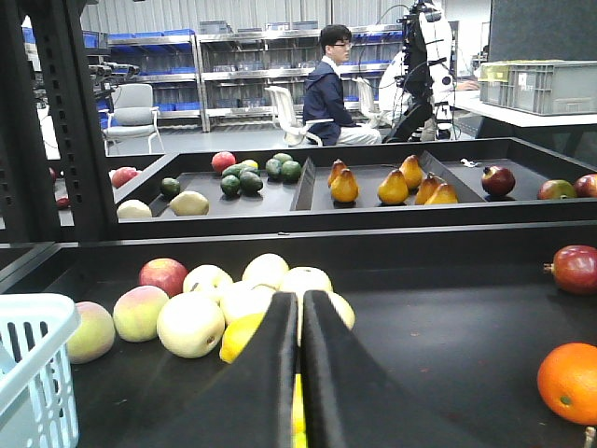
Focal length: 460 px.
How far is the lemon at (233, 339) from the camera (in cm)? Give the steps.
Real span ≈ 6.3 cm
Endpoints: (221, 359), (250, 315)
Apparent span = √((250 − 221)² + (359 − 315)²) = 53 px
Distance = focal length × real span / apparent span = 460 × 6.3 / 53 = 54.7 cm
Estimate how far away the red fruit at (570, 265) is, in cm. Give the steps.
Real span ≈ 7.1 cm
Endpoints: (570, 245), (570, 292)
Apparent span = 292 − 245 = 47 px
Distance = focal length × real span / apparent span = 460 × 7.1 / 47 = 69.5 cm
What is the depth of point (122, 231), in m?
0.929
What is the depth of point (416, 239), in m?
0.819
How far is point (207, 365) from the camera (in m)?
0.599
